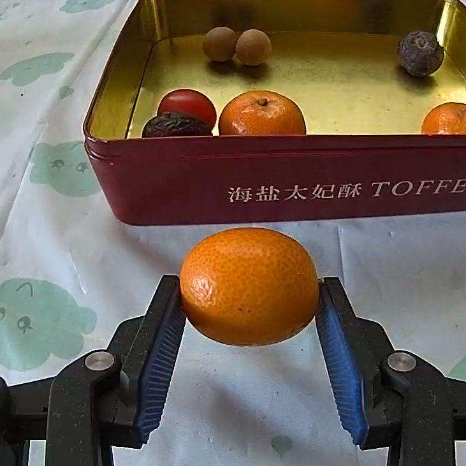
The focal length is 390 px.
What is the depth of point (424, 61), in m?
0.247
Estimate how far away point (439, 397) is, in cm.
6.3
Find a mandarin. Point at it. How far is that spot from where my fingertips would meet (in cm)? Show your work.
Where the fingertips would meet: pixel (249, 286), depth: about 13.1 cm
Mandarin: pixel (248, 283), depth: about 10.1 cm
Ahead = object depth - fingertip depth = 10.1 - 13.1 = -3.0 cm
Right of the fingertips: about 0.0 cm
Down from the fingertips: about -0.9 cm
Straight-line distance = sqrt(ahead^2 + right^2 + down^2) = sqrt((-3.0)^2 + 0.0^2 + (-0.9)^2) = 3.1 cm
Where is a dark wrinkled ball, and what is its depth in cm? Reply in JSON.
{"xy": [418, 53], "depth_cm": 24.7}
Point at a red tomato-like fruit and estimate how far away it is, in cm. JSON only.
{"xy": [191, 102], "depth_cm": 19.5}
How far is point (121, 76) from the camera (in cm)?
20.2
